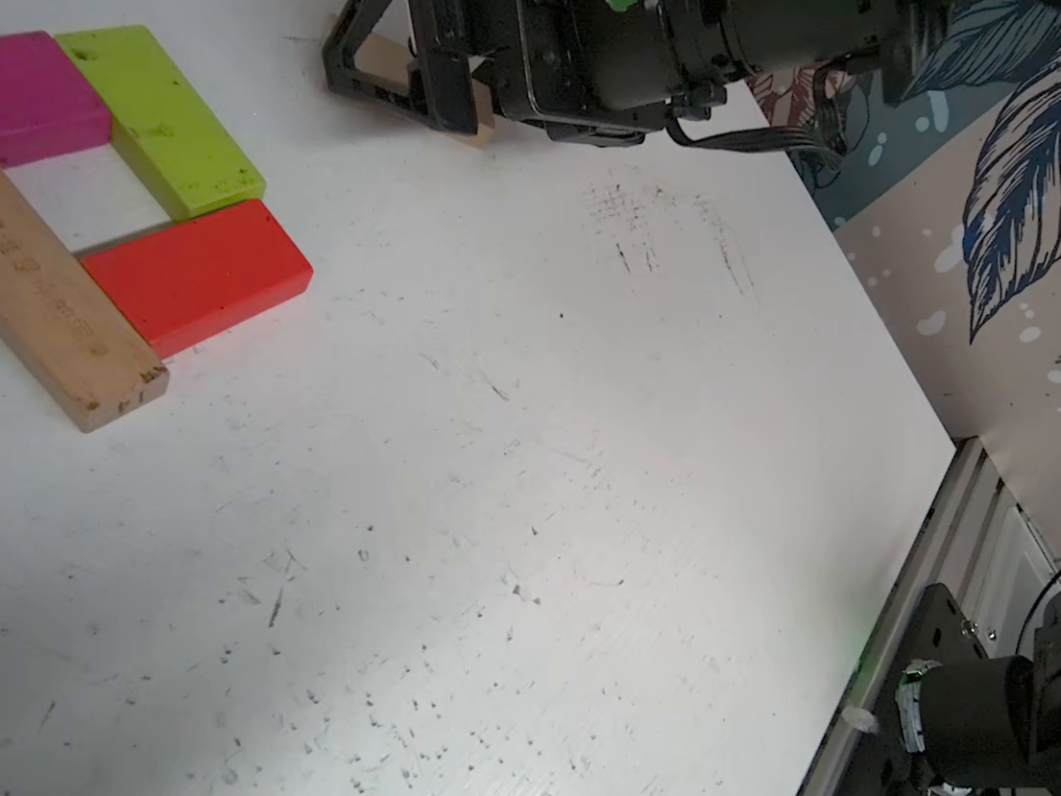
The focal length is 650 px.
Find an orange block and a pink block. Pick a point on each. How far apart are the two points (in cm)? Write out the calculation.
Orange block: pixel (201, 275), depth ≈ 20.6 cm
Pink block: pixel (3, 95), depth ≈ 18.8 cm
Difference across the image ≈ 6.4 cm
Depth difference = 20.6 - 18.8 = 1.8 cm
Straight-line distance = √(difference across the image² + depth difference²) = √(6.4² + 1.8²) = 6.6 cm
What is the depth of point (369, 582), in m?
0.223
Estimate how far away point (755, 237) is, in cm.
45.4
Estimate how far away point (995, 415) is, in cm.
56.9
